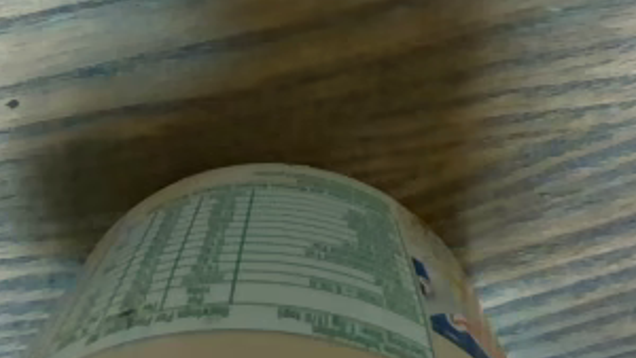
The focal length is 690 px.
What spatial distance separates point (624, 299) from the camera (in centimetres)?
11.8

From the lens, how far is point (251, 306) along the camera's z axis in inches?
2.87

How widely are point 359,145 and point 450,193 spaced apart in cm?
1.7

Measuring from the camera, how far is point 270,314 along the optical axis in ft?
0.234

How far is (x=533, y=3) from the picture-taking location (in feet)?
0.332

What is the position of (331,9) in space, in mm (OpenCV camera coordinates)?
(2, -25, 101)

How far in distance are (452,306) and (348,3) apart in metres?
0.045

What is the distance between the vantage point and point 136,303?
0.251 feet

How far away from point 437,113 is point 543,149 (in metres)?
0.018

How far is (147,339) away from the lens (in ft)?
0.227

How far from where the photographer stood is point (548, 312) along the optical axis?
0.119m

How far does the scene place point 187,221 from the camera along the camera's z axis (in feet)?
0.304

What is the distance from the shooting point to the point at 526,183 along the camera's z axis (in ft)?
0.363

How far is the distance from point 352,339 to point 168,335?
0.019 m

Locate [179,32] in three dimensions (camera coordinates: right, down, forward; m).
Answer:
(-0.021, -0.022, 0.101)

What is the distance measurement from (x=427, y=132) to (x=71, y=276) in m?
0.064

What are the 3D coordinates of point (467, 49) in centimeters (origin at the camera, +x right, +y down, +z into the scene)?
(2.2, -1.9, 10.3)
